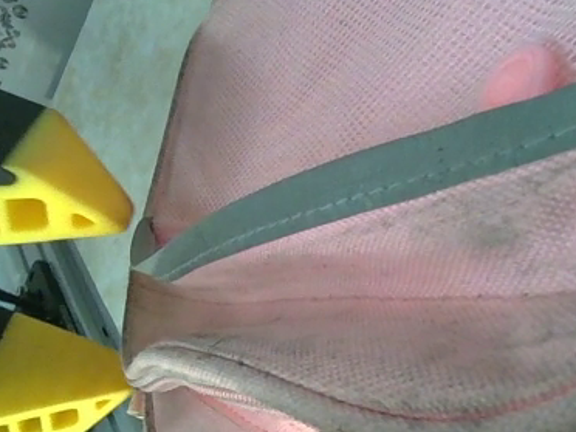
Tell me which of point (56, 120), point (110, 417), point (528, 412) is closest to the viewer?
point (528, 412)

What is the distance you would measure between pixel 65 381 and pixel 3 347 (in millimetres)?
31

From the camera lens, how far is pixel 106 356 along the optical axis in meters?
0.24

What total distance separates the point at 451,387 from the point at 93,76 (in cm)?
57.8

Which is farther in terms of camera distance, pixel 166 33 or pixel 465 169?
pixel 166 33

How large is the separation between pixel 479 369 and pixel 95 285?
453 millimetres

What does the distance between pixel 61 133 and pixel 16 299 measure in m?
0.37

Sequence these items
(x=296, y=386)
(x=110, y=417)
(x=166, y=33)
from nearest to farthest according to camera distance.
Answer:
1. (x=296, y=386)
2. (x=110, y=417)
3. (x=166, y=33)

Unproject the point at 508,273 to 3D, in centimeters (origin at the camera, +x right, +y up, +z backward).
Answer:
(3.3, -0.9, -8.9)

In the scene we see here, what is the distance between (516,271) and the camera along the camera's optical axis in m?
0.09

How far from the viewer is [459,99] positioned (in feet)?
0.38

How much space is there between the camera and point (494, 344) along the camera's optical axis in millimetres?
79

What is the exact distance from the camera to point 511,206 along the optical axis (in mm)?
94

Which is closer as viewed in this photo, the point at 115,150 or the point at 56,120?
the point at 56,120

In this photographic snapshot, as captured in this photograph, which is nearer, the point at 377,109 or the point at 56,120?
the point at 377,109

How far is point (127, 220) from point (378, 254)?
102 millimetres

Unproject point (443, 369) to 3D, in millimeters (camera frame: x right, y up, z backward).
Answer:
(21, -20, -78)

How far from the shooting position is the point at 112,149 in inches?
20.58

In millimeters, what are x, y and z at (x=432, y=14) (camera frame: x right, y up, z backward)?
(30, 42, -129)

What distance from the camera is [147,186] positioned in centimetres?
45.9

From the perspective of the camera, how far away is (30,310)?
19.84 inches

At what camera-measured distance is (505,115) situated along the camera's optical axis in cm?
9.9
